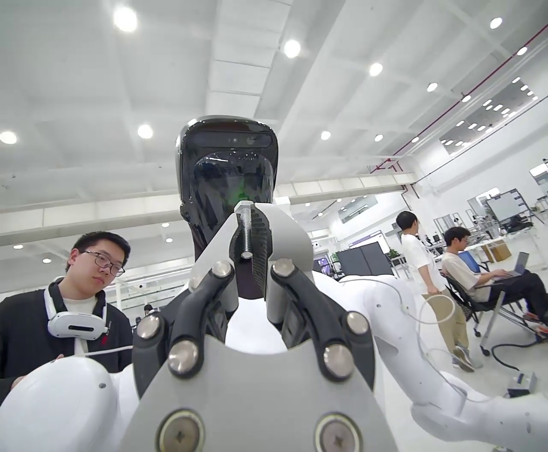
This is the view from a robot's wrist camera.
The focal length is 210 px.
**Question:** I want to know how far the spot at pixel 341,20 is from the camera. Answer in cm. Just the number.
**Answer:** 248.1

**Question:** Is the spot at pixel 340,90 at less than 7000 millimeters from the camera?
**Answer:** Yes

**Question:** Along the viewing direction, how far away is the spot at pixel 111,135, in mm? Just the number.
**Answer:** 3224

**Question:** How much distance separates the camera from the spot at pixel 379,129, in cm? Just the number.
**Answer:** 487.6

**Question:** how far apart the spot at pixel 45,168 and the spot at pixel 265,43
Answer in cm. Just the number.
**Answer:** 407.1

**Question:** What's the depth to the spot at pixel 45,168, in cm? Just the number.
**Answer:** 331.1

